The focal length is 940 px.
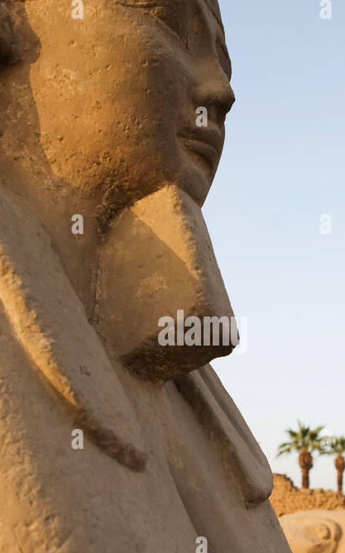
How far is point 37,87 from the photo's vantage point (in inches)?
95.6

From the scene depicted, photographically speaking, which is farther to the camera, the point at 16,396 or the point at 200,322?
the point at 200,322

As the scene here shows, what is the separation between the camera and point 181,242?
91.0 inches

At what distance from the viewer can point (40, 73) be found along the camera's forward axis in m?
2.43

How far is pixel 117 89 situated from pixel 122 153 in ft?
0.50

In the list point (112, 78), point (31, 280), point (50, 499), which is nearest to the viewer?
point (50, 499)

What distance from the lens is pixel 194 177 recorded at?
8.20 ft

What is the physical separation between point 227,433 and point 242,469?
120mm

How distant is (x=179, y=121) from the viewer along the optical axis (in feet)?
8.09

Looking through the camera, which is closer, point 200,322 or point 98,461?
point 98,461

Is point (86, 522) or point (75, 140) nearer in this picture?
point (86, 522)

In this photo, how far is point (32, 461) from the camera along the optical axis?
5.62ft

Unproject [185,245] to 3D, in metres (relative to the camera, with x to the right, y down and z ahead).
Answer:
(0.03, -0.07, 2.30)

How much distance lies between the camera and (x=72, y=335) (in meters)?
2.00

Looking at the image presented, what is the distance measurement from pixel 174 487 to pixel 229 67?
1251 millimetres

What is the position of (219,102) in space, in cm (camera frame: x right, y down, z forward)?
(13, -46, 257)

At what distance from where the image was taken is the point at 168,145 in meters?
2.40

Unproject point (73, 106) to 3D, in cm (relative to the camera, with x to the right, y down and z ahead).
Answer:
(-24, -42, 238)

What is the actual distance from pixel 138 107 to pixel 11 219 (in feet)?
1.48

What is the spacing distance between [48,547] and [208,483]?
35.3 inches

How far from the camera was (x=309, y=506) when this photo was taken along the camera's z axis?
65.6 ft

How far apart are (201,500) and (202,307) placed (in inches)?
20.4

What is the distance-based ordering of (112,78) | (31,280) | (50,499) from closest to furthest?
(50,499) < (31,280) < (112,78)
